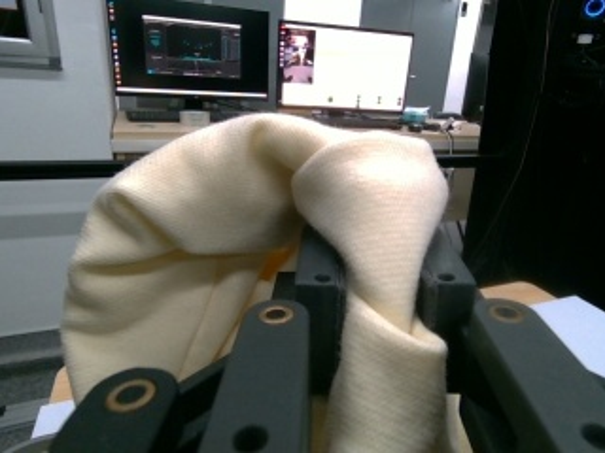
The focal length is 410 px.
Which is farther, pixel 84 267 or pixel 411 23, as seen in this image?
pixel 411 23

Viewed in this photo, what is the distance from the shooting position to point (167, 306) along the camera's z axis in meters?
0.12

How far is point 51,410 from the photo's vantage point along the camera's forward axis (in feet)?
1.42

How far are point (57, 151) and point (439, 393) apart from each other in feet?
4.47

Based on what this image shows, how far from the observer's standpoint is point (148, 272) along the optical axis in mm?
113

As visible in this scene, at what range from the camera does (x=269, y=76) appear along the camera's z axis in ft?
5.64

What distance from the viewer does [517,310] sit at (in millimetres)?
71

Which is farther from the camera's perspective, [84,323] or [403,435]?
[84,323]

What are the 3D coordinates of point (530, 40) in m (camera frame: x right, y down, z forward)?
(0.767, -0.627, 1.328)

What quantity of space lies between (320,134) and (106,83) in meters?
1.29

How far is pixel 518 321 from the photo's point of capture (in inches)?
2.68

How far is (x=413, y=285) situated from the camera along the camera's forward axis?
0.08 m

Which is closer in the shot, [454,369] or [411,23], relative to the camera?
[454,369]

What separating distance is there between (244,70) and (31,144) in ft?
2.74

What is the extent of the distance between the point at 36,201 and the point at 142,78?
61.9cm

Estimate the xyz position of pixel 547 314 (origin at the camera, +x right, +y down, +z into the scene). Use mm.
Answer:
(399, 143, 643)

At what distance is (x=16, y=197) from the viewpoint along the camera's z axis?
1.22m

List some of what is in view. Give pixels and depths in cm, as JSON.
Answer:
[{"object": "cream cloth", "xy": [365, 201], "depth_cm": 8.3}]
